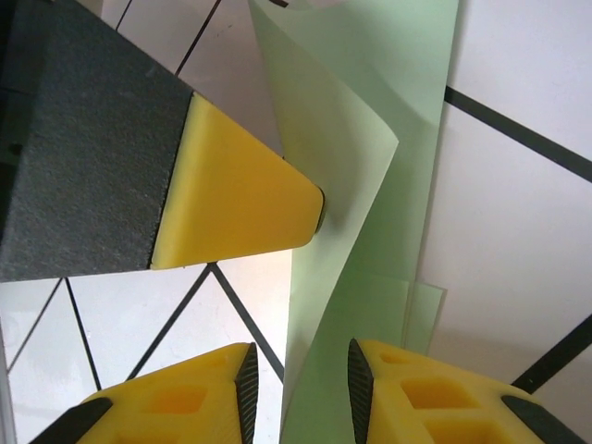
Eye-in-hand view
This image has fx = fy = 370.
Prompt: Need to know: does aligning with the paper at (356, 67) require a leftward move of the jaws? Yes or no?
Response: no

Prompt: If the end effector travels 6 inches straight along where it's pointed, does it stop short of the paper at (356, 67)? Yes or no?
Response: no

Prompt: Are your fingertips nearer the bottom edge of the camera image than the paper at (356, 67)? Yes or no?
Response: yes

